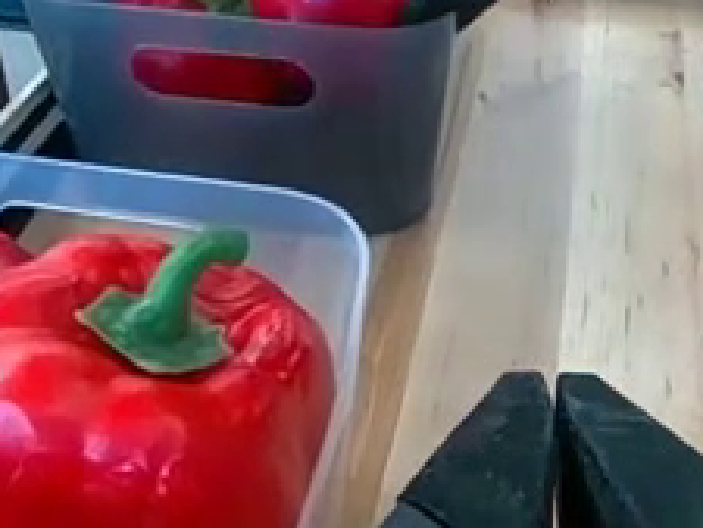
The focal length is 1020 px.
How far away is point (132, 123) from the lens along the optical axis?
335 mm

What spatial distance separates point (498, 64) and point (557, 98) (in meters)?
0.04

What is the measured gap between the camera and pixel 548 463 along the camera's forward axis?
8.0cm

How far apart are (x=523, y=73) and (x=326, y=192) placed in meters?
0.14

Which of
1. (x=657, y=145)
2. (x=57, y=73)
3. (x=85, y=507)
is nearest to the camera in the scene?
(x=85, y=507)

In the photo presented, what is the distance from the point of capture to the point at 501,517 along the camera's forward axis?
0.07 m

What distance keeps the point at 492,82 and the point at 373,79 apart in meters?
0.13

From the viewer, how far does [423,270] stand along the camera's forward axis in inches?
13.19

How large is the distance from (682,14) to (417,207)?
0.702 ft

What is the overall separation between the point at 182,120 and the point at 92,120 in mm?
31

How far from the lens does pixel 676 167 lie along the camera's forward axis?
1.235ft

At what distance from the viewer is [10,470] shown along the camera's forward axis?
0.18 meters

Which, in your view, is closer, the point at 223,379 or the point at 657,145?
the point at 223,379

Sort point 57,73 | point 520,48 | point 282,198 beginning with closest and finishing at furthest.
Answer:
1. point 282,198
2. point 57,73
3. point 520,48

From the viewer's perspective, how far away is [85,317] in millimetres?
193

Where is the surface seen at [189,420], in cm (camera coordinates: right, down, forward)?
(-2.7, 2.7, 17.8)

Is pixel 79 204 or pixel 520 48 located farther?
pixel 520 48

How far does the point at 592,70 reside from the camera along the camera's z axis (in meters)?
0.44

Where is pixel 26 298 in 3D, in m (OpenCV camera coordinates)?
(-0.060, 0.006, 0.197)

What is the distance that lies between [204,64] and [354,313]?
0.437 feet

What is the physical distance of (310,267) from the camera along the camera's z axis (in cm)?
22.4

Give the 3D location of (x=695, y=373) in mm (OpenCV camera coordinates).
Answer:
(103, 33, 293)
